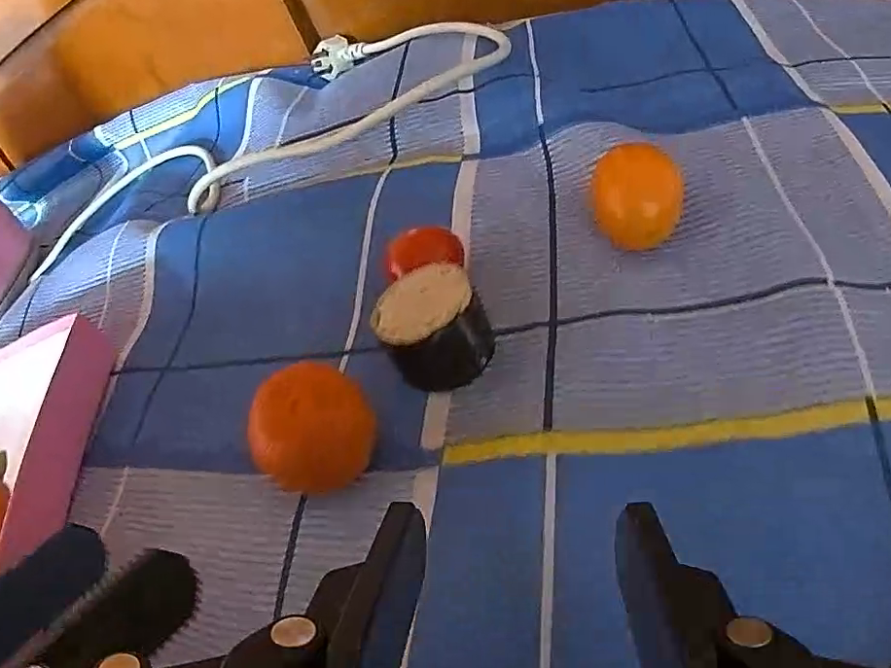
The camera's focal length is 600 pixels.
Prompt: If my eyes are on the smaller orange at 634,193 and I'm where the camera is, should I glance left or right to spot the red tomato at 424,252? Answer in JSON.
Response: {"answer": "left"}

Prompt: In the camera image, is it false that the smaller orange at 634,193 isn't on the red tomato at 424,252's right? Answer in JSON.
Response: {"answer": "yes"}

